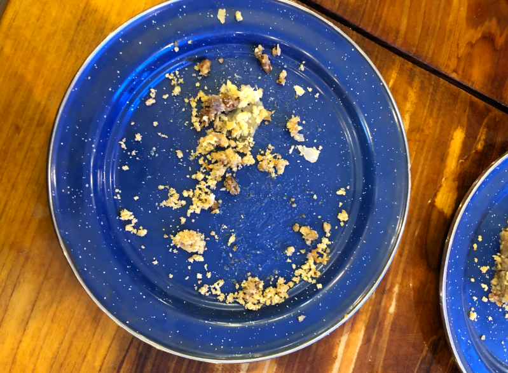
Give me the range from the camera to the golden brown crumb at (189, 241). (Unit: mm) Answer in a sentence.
The camera sees the golden brown crumb at (189, 241) at a depth of 243 millimetres.

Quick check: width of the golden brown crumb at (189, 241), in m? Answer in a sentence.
The golden brown crumb at (189, 241) is roughly 0.015 metres across.

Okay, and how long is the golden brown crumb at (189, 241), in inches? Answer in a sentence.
The longest measurement of the golden brown crumb at (189, 241) is around 1.0 inches.

